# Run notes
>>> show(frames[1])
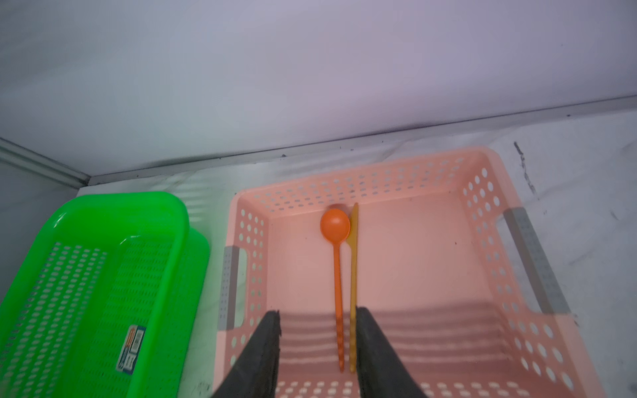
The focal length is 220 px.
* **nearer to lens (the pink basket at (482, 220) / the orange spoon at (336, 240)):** the pink basket
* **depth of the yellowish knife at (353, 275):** 282 mm
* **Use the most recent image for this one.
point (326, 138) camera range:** 384 mm
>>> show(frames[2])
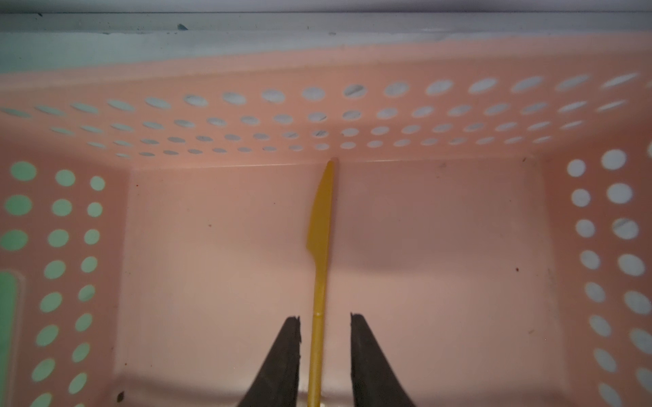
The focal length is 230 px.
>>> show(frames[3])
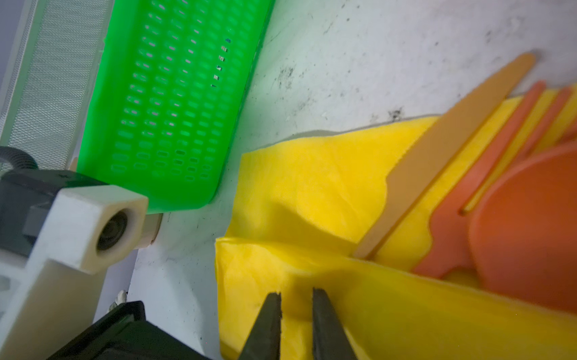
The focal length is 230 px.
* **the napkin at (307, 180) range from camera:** 121 mm
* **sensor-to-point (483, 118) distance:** 70 mm
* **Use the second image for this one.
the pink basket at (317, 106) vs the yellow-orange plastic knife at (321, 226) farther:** the yellow-orange plastic knife
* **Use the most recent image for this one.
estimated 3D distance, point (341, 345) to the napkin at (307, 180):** 71 mm
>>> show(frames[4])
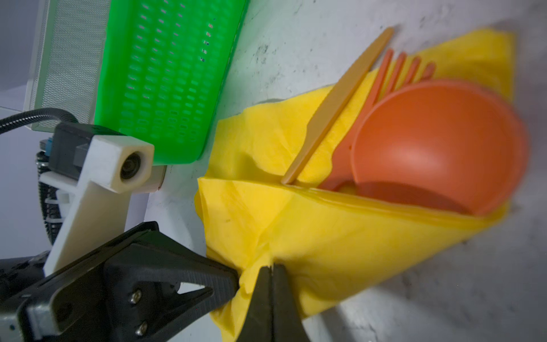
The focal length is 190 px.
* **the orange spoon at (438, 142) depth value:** 55 mm
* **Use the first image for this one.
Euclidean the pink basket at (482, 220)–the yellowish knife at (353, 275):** 156 mm
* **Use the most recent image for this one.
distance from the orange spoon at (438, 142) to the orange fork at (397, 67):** 32 mm
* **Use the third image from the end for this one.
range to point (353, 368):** 88 mm
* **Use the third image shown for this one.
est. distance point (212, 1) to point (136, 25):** 56 mm
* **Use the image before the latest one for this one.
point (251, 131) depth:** 192 mm
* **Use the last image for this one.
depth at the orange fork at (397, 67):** 71 mm
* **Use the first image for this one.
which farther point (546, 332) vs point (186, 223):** point (186, 223)
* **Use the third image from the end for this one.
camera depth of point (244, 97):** 83 mm
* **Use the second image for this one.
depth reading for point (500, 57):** 67 mm
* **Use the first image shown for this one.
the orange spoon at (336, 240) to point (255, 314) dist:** 131 mm
